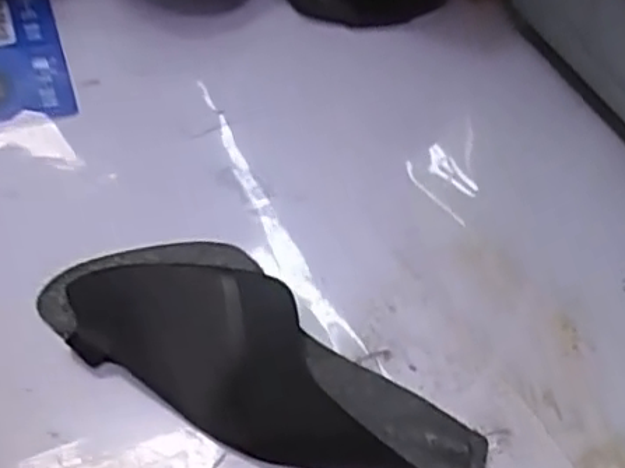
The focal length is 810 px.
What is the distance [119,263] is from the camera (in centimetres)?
48.3

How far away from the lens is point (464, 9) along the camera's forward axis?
2.094 feet

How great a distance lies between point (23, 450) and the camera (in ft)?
1.31

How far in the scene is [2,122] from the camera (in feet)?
1.89

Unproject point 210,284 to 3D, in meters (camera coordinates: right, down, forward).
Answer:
(-0.056, 0.029, 0.462)

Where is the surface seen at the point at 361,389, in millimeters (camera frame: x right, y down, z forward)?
(26, 82, 418)

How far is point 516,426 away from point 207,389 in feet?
0.53

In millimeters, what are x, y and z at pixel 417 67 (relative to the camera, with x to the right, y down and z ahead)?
(91, -139, 700)

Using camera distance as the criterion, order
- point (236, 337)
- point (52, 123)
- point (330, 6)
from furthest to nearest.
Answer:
point (330, 6), point (52, 123), point (236, 337)

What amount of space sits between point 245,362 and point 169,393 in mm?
42

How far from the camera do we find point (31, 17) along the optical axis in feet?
2.24

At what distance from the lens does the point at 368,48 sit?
2.223 feet

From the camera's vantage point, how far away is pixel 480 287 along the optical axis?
45.9 centimetres

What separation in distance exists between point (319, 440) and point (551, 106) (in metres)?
0.38

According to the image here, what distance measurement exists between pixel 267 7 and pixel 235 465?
37.5 centimetres

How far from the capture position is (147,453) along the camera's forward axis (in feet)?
1.29

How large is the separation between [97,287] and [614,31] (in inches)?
13.43

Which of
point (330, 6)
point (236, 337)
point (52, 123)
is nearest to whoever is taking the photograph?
point (236, 337)

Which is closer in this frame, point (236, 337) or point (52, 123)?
point (236, 337)

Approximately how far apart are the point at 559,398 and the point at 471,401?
1.81 inches

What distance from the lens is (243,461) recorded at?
38.8 cm
